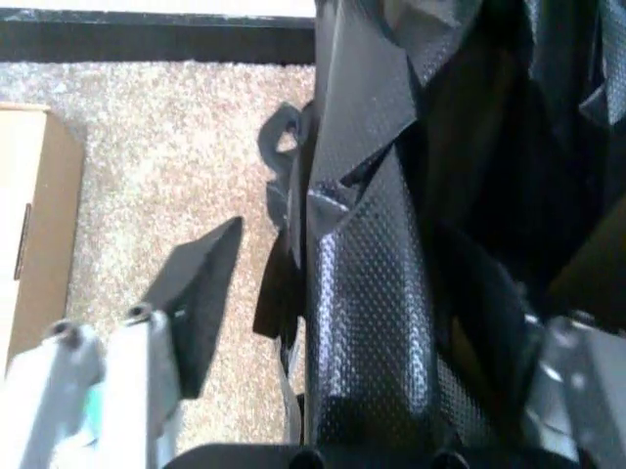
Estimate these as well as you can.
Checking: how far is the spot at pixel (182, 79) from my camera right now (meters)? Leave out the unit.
0.365

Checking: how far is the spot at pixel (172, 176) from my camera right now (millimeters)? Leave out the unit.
344

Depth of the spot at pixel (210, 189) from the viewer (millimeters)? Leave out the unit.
346

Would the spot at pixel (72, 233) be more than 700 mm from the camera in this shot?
no

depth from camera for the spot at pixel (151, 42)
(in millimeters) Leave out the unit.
345

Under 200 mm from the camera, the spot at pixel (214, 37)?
no

